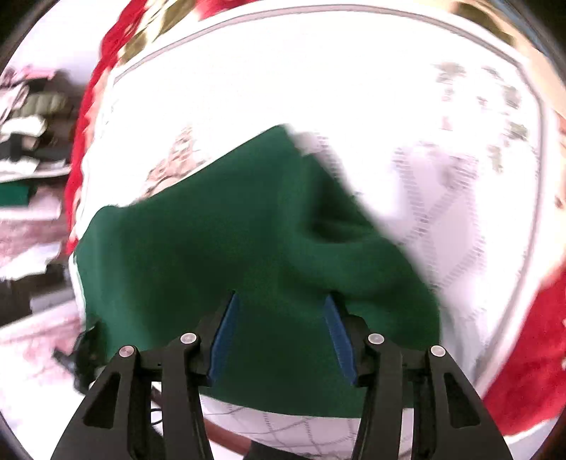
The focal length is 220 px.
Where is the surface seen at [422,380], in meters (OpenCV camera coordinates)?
(0.051, 0.050, 0.054)

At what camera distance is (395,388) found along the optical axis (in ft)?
0.15

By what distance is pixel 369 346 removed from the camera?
0.222 ft

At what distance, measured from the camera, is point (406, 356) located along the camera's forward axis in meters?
0.06

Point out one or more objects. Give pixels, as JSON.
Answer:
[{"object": "bed cover", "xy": [354, 88]}, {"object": "garment", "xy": [212, 248]}]

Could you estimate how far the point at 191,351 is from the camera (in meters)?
0.07

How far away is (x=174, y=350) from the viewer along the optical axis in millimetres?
65

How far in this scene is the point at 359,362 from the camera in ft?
0.21

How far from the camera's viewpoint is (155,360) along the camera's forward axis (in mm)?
64

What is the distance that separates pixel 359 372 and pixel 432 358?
0.03 meters

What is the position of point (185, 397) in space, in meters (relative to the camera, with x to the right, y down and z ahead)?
(-0.027, 0.045, 0.046)

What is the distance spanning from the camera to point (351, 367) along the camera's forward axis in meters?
0.06
